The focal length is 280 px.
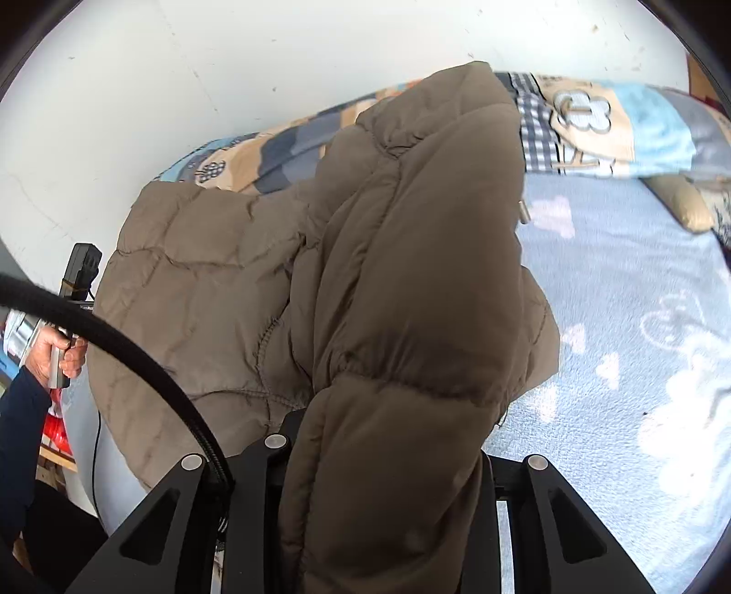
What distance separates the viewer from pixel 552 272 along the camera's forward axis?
0.244 metres

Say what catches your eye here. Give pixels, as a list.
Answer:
- patchwork quilt (608, 124)

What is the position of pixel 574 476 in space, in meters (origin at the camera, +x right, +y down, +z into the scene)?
(0.150, 0.113, 0.128)

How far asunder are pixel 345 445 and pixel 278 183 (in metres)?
0.658

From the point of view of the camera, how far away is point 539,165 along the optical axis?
1.128ft

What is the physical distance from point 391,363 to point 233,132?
1.381 m

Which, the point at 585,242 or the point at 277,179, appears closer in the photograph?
the point at 585,242

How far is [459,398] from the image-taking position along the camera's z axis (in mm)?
64

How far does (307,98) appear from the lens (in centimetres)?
79.2

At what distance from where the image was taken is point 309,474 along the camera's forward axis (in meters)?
0.062

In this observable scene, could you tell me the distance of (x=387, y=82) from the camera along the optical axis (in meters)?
0.673

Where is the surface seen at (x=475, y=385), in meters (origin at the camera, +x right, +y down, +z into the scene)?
(0.028, 0.017, 0.063)

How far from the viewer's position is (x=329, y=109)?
0.762 m

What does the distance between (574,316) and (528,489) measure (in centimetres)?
21.7

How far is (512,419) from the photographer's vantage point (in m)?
0.176

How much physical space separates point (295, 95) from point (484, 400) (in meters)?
1.147

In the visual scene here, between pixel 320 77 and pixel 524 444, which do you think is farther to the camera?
pixel 320 77

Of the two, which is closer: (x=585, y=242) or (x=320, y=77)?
(x=585, y=242)
